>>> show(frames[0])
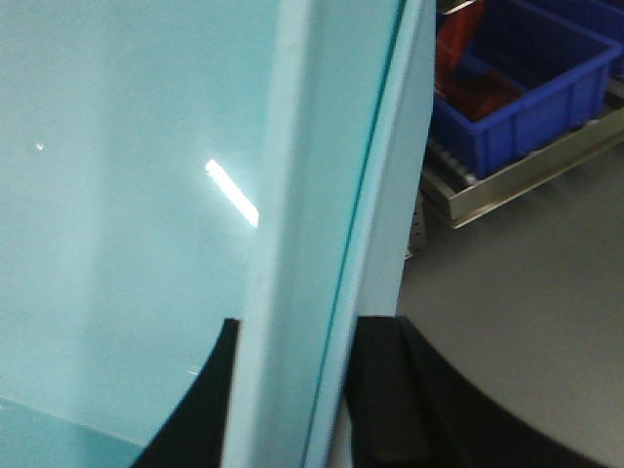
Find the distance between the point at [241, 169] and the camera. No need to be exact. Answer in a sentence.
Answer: It's roughly 20 cm from the lens.
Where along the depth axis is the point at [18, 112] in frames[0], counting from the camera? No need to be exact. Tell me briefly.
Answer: Maybe 21 cm.
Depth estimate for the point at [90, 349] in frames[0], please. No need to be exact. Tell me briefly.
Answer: Maybe 22 cm.
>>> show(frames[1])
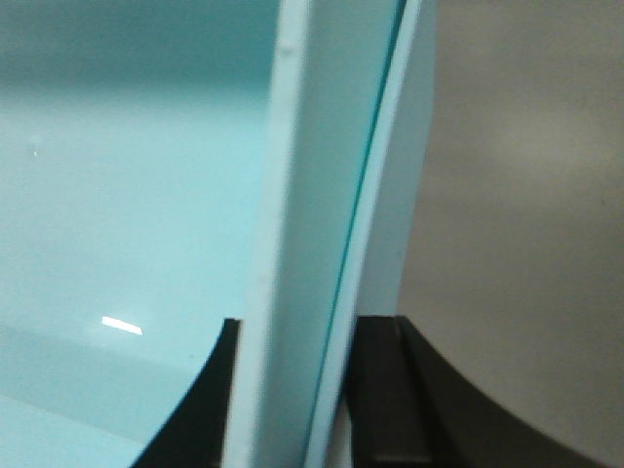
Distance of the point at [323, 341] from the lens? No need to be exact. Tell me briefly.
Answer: Somewhere near 10 cm.
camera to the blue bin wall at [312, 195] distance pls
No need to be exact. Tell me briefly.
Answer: 8 cm, roughly.
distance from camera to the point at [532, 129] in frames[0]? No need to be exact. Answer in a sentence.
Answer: It's about 99 cm away.
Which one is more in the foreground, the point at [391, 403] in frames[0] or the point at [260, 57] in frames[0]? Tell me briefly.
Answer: The point at [391, 403] in frames[0], it seems.
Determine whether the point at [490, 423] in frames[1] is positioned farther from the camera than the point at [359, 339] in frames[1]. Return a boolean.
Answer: false
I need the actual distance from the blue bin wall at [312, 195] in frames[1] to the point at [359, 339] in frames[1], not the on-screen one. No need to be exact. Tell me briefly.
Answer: Looks like 4 cm.
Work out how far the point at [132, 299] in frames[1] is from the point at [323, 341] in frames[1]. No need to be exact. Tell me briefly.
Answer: Around 14 cm, point to point.
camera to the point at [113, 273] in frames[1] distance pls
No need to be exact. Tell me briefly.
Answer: 21 cm from the camera.
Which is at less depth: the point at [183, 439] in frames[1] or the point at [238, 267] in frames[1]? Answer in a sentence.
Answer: The point at [183, 439] in frames[1] is closest.
